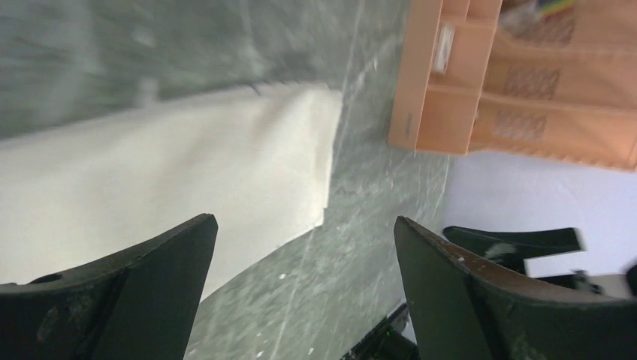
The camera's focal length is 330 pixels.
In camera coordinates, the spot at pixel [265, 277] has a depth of 337 millimetres.
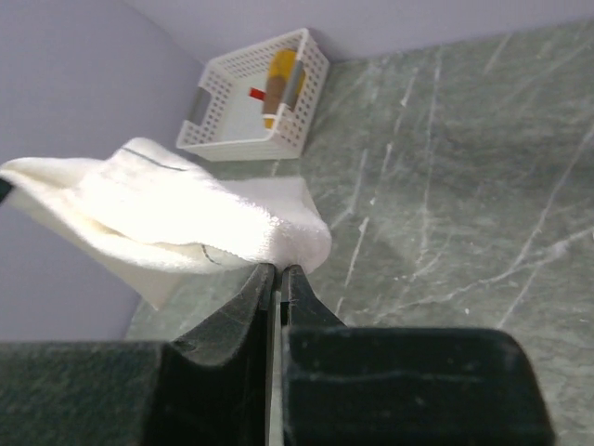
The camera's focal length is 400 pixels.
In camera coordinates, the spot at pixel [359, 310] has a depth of 514 millimetres.
